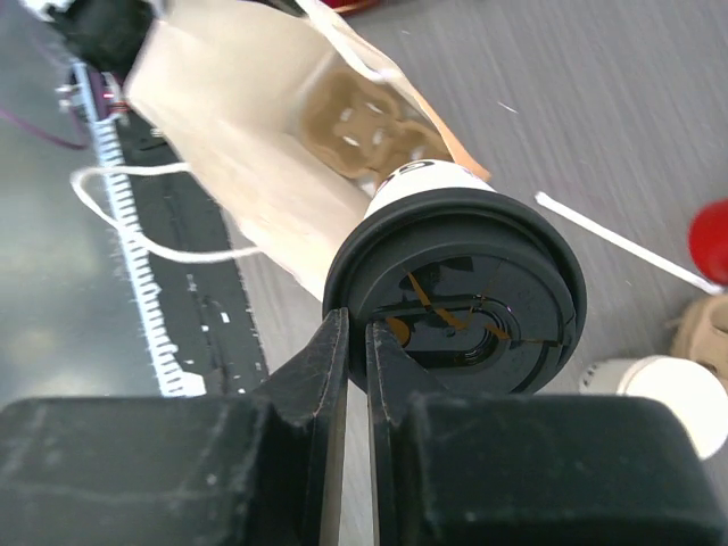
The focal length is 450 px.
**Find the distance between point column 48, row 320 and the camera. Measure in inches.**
That's 21.2 inches.

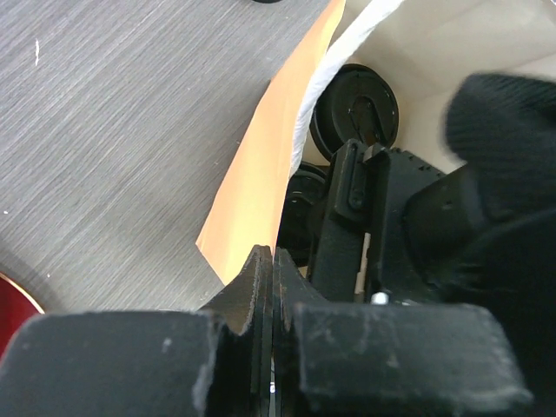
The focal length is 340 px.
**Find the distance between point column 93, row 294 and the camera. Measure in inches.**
That's 13.8 inches.

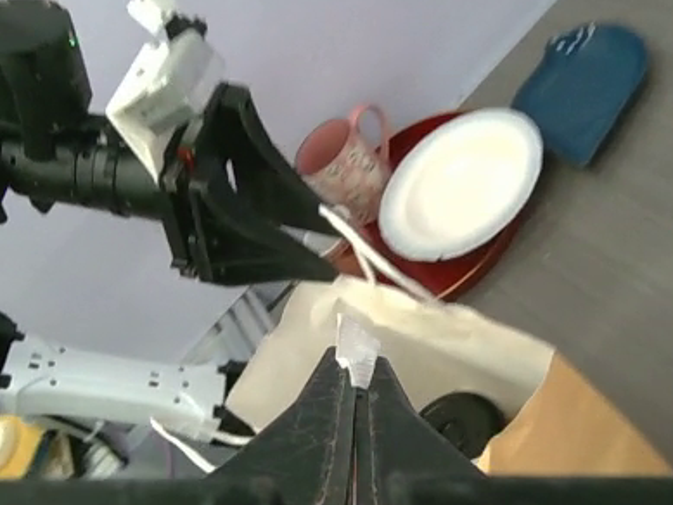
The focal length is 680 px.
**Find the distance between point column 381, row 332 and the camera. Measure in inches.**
That's 18.9 inches.

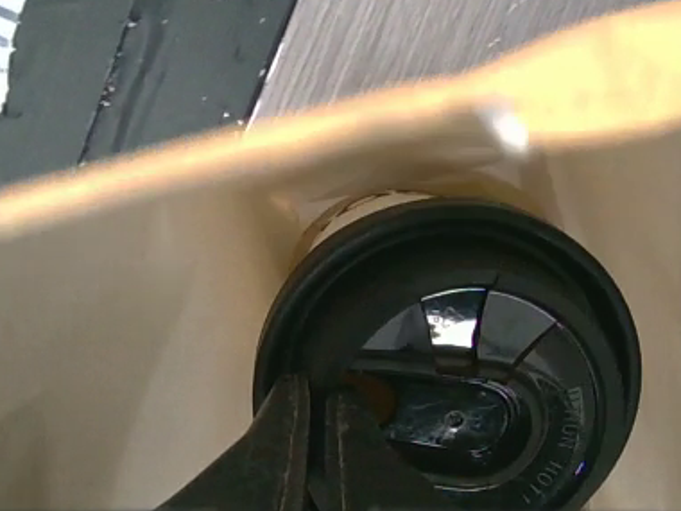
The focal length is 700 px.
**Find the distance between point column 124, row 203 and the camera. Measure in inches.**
That's 12.1 inches.

